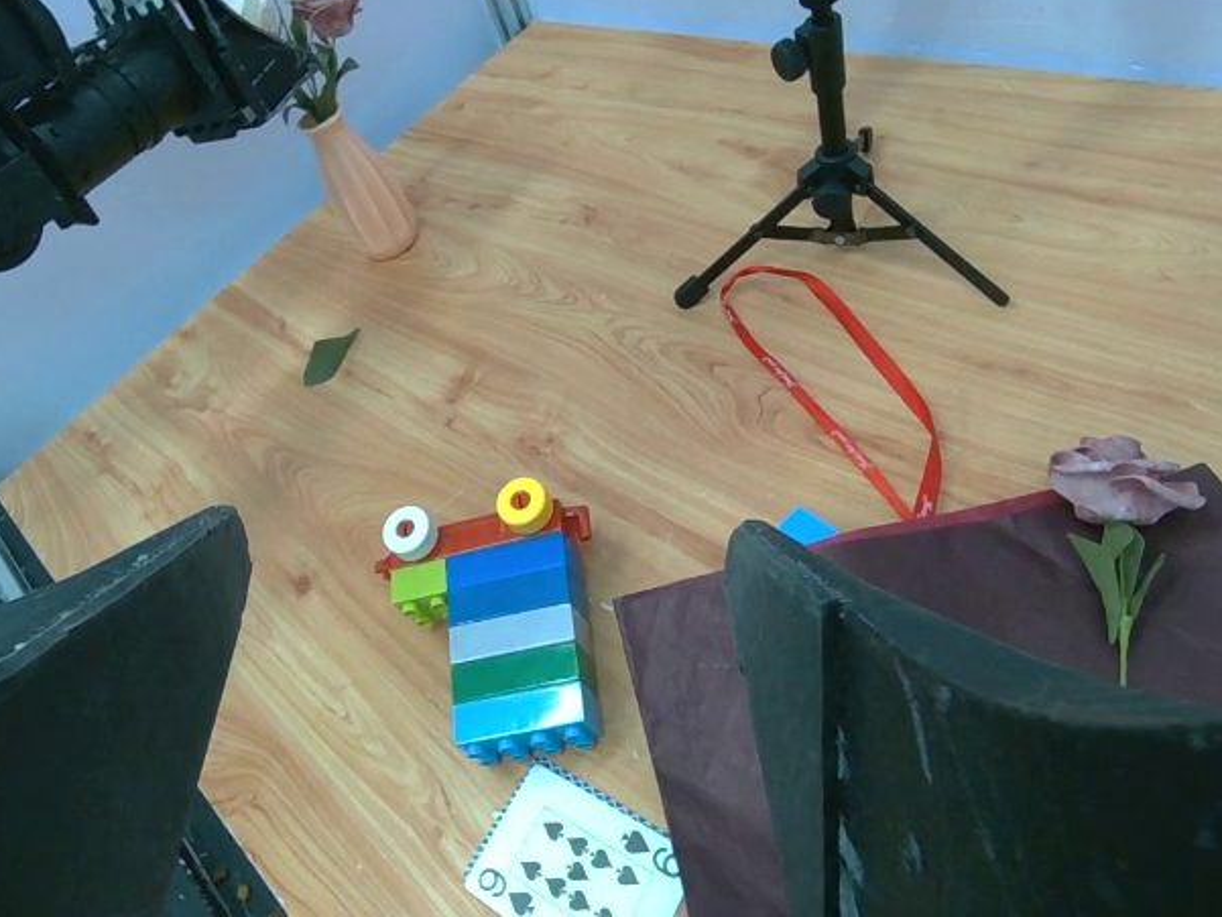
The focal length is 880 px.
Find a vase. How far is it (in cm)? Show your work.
Position in the image: (367, 196)
Opposite edges: (317, 124), (406, 251)
Span in the image = sqrt((406 - 317)^2 + (251 - 124)^2) = 155 px
True span ≈ 12.3 cm
Depth = focal length * true span / span in the image = 880 * 12.3 / 155 = 69.8 cm
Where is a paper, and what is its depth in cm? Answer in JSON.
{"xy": [572, 861], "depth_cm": 38.2}
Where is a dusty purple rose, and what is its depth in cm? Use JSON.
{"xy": [1117, 484], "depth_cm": 36.5}
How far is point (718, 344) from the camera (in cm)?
54.7
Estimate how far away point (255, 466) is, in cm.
62.7
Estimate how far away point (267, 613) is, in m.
0.534
